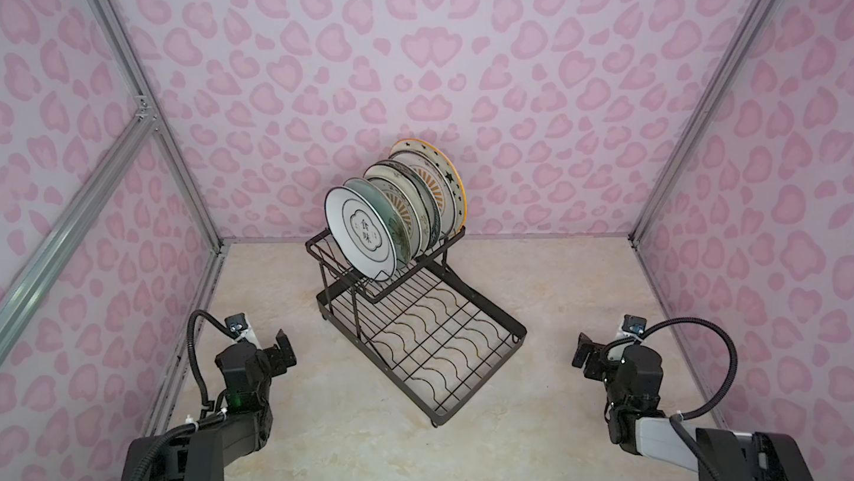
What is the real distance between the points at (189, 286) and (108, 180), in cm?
42.0
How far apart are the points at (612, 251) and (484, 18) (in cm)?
69.5
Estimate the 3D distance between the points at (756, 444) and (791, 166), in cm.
56.5
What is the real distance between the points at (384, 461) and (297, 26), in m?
0.856
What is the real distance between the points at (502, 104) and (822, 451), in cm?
86.1
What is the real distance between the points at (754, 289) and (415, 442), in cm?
73.6
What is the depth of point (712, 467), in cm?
46.7
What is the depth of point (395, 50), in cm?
89.3
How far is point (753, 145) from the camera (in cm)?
86.5
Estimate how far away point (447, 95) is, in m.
0.962
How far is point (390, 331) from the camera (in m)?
1.021
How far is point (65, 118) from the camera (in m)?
0.744
